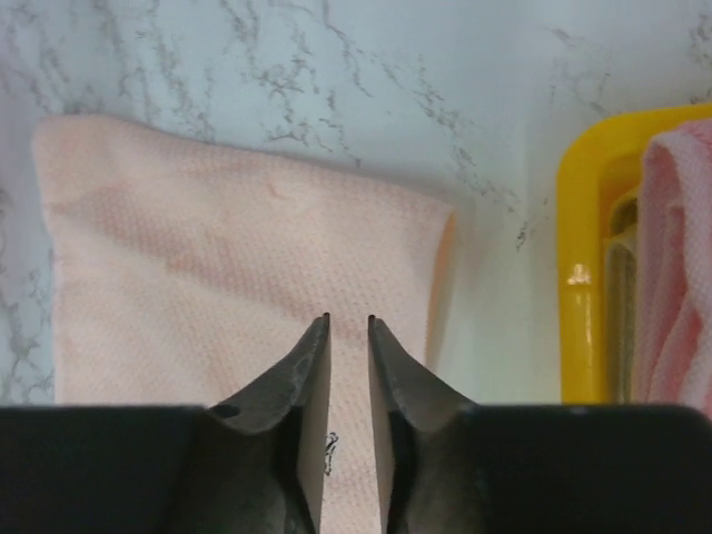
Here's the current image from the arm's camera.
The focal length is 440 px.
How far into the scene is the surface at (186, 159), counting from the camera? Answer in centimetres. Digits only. 24.9
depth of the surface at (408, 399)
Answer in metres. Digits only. 0.080
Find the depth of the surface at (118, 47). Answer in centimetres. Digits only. 25.4
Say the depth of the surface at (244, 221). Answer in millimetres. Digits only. 243
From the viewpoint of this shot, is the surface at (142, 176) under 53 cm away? yes
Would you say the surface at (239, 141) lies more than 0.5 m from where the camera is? no
